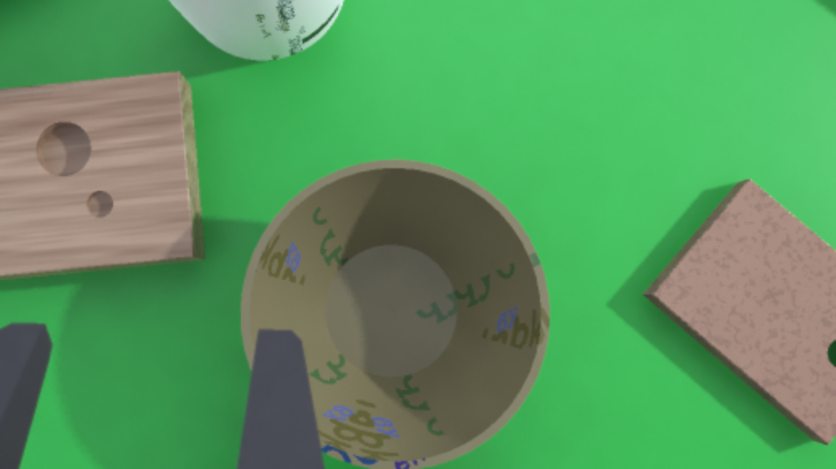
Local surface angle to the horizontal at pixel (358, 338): 0 deg
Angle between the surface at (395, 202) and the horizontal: 57 deg
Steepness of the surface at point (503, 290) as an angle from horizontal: 58 deg
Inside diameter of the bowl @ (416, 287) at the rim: 0.090 metres
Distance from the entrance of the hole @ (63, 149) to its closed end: 0.006 metres
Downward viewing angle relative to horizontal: 85 deg
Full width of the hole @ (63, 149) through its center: 0.019 metres
